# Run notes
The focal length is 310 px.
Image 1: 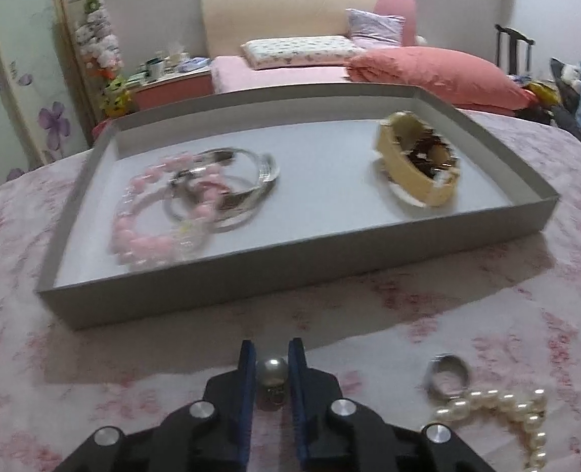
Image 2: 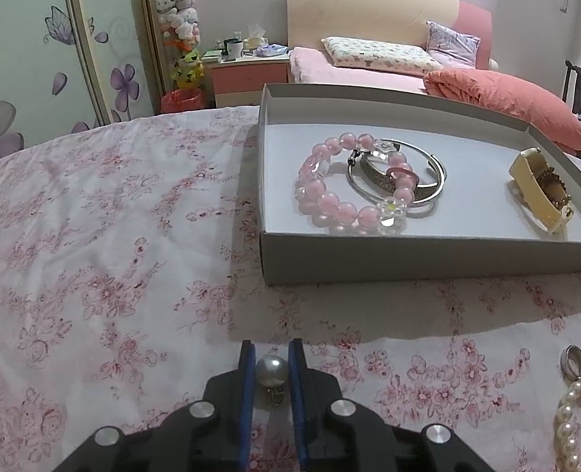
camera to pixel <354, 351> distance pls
125 millimetres
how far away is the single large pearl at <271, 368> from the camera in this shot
109 millimetres
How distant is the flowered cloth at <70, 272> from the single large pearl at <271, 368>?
136 millimetres
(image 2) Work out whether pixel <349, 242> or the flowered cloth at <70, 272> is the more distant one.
the flowered cloth at <70, 272>
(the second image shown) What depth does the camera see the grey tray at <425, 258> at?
136 millimetres
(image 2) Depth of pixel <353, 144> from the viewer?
218 millimetres
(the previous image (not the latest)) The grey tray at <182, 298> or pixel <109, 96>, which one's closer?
the grey tray at <182, 298>
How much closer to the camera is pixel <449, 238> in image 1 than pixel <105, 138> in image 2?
134 millimetres
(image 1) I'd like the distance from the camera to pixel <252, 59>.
1502 millimetres
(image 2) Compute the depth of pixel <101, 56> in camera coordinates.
1074 millimetres
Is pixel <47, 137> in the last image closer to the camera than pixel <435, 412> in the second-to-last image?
nope
